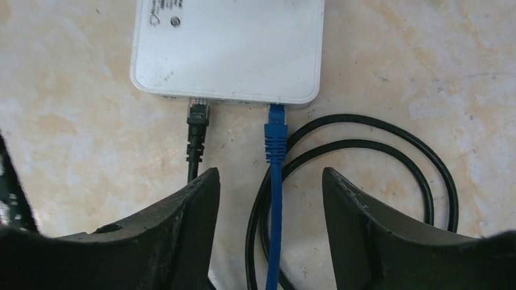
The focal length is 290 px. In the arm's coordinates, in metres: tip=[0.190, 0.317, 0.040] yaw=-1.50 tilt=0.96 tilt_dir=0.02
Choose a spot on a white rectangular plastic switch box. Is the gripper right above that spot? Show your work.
White rectangular plastic switch box: pixel (227, 33)
Where the gripper would land: (270, 172)
Error right in the picture ~ -0.025 m
Error up in the picture ~ 0.076 m
Picture right, in the arm's axes = (cos(yaw), sin(yaw)) = (cos(-1.50), sin(-1.50)) = (0.071, -0.997)
Picture up, in the arm's axes = (-sin(yaw), cos(yaw)) = (0.997, 0.071)
Move = error right * picture right + error up * picture up = -0.025 * (0.071, -0.997) + 0.076 * (0.997, 0.071) = (0.074, 0.030) m
New position = tip + move = (0.190, 0.317) + (0.074, 0.030) = (0.264, 0.347) m
Length of the move = sqrt(0.074**2 + 0.030**2) = 0.080 m
Lined up (within 0.02 m)? 0.080 >= 0.02, so no
